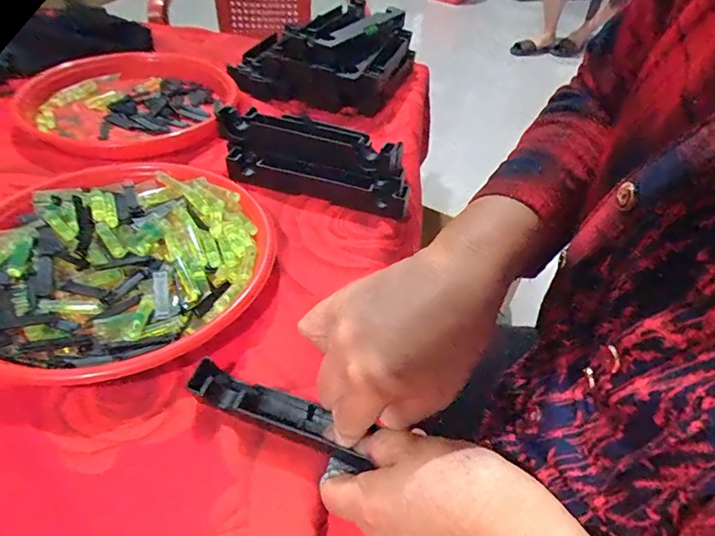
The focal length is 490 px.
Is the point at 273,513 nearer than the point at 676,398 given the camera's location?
No

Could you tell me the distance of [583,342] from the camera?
0.842 feet

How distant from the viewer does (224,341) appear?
1.217 ft

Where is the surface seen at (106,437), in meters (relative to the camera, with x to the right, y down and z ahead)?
(-0.164, 0.111, 0.321)

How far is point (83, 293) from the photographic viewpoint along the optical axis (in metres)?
0.387

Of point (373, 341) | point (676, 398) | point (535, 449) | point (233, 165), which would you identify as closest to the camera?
point (676, 398)

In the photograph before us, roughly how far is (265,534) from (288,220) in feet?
0.939

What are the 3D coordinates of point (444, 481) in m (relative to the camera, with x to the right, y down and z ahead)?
(0.042, 0.104, 0.234)

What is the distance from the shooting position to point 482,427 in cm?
34.6

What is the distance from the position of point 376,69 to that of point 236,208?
13.84 inches

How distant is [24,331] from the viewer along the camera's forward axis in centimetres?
35.5

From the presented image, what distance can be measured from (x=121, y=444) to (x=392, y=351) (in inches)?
7.91

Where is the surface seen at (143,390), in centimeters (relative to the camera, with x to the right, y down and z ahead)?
(-15.0, 8.6, 34.3)

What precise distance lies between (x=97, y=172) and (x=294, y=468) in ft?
1.153

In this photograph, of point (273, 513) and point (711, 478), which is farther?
point (273, 513)

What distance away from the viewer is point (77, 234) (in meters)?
0.421

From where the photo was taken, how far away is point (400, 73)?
75.0cm

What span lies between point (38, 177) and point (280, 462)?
40.6 cm

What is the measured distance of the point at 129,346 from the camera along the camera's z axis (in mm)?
352

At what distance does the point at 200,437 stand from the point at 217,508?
4.7 centimetres

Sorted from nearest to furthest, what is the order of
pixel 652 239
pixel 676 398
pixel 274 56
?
pixel 676 398
pixel 652 239
pixel 274 56

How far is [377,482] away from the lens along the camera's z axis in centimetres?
25.0
